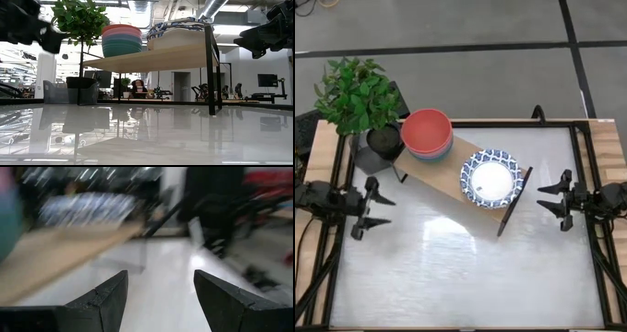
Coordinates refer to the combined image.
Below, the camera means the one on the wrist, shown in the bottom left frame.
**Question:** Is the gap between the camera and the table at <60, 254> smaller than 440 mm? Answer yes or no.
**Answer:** Yes.

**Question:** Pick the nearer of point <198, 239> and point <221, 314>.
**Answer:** That would be point <221, 314>.

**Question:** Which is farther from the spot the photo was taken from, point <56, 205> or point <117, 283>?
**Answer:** Point <56, 205>, I'd say.

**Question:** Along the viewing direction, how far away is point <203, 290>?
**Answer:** The camera is 90 mm from point <203, 290>.

